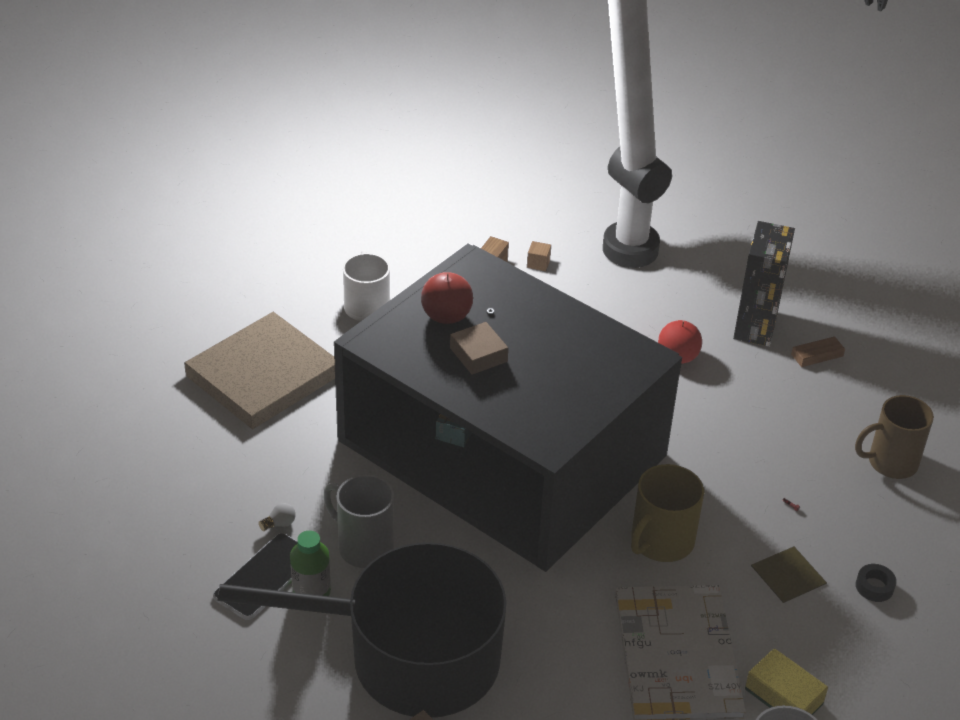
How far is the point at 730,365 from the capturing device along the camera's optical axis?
8.526ft

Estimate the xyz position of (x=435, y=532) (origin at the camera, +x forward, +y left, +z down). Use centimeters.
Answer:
(231.6, 6.4, 24.6)

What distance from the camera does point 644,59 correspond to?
98.11 inches

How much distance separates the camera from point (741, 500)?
93.75 inches

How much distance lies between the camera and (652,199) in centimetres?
269.0

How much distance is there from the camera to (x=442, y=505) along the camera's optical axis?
2.351 metres

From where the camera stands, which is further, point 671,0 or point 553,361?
point 671,0

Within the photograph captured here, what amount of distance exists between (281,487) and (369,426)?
16.9 cm

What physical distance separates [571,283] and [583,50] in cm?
74.3

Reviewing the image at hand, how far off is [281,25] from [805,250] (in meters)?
1.199

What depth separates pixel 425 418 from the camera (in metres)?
2.464

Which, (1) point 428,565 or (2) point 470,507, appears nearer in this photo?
(1) point 428,565

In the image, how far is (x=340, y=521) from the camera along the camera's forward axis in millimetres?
2226

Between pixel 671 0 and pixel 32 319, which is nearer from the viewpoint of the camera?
pixel 32 319

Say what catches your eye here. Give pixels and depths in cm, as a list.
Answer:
- cube [539,256]: 274.1 cm

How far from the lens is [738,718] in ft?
6.877

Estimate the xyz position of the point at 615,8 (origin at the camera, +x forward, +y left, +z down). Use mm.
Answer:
(2422, -202, -525)

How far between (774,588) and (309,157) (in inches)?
48.65
